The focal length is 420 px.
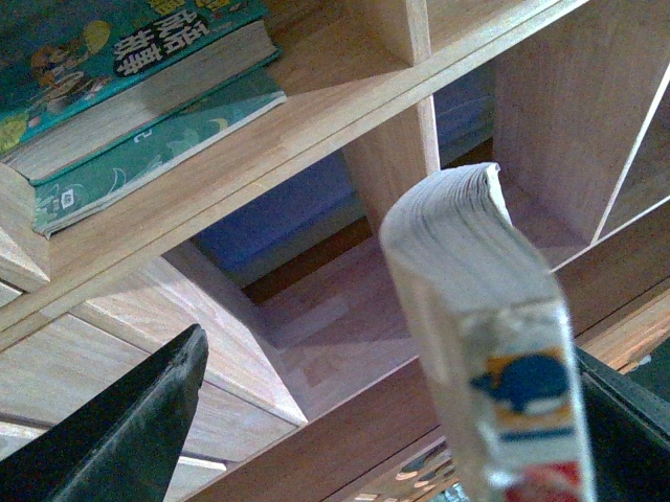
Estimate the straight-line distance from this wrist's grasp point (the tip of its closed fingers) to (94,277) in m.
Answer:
0.295

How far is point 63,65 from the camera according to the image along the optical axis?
1.296 feet

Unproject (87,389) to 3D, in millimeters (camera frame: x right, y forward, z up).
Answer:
(-249, 418, -135)

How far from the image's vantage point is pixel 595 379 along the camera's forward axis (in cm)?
8.1

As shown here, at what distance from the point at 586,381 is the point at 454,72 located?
315 millimetres

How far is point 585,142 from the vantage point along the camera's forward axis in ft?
2.196

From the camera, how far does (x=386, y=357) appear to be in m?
0.853

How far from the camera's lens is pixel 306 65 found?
0.361 meters

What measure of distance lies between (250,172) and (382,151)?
0.252m

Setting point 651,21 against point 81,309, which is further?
point 651,21

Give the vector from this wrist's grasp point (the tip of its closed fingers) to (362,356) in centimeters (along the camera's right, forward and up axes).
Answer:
(5.0, 76.8, -18.7)

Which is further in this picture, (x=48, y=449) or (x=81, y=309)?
(x=81, y=309)

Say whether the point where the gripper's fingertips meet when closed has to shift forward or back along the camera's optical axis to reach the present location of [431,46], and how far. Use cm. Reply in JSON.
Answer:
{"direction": "forward", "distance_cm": 21.9}

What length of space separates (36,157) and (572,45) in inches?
26.51

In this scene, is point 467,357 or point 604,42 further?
point 604,42

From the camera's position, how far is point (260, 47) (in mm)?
362

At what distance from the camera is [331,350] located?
0.893 metres

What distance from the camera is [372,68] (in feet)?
1.096

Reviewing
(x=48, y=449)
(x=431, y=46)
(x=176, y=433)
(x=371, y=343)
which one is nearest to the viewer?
(x=48, y=449)

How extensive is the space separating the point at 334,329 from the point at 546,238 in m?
0.486

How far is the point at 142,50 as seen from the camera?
14.18 inches

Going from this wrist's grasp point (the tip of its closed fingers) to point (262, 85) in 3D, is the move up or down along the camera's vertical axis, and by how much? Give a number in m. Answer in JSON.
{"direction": "up", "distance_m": 0.167}

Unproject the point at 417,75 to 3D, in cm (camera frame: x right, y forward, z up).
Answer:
(6.5, 32.6, 14.1)

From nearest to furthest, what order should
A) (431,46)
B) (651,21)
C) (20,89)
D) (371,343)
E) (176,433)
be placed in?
(176,433) < (431,46) < (20,89) < (651,21) < (371,343)

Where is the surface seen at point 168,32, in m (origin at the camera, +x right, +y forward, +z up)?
(-0.148, 0.368, 0.199)

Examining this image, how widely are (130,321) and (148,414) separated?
0.354 metres

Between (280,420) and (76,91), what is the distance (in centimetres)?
59.2
